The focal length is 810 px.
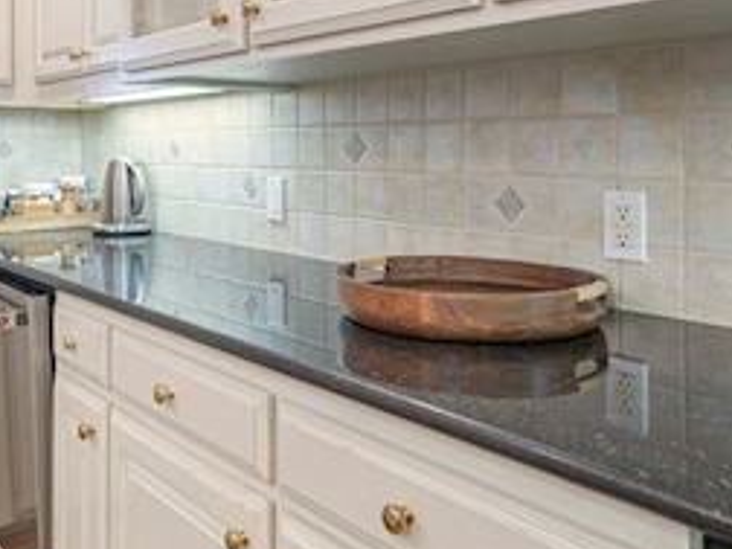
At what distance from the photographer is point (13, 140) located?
8.88ft

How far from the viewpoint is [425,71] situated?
1601 mm

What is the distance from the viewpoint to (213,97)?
7.08 ft

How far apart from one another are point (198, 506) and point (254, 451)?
0.60 feet

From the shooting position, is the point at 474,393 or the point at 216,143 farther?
the point at 216,143

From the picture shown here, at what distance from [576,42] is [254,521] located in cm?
85

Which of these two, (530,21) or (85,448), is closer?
(530,21)

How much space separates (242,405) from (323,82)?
91 centimetres

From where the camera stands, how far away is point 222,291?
59.6 inches

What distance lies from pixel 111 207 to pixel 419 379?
5.33ft

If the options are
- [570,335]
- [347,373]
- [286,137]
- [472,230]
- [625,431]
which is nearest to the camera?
[625,431]

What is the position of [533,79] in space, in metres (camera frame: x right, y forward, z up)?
(0.28, 1.44, 0.34)

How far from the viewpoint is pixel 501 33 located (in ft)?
3.76

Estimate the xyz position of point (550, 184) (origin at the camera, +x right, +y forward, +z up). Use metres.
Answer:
(0.30, 1.44, 0.16)

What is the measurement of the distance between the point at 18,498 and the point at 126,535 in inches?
23.0

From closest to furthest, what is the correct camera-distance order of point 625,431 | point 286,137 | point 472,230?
point 625,431
point 472,230
point 286,137

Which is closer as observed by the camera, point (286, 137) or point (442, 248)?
point (442, 248)

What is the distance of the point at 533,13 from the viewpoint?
1.01 m

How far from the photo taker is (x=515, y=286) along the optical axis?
4.64 feet

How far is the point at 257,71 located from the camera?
1.57m

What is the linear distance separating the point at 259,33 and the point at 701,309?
2.71 feet

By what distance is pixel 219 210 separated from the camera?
218cm

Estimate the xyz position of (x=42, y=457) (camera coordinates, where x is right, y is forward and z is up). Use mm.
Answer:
(-709, 1736, -394)
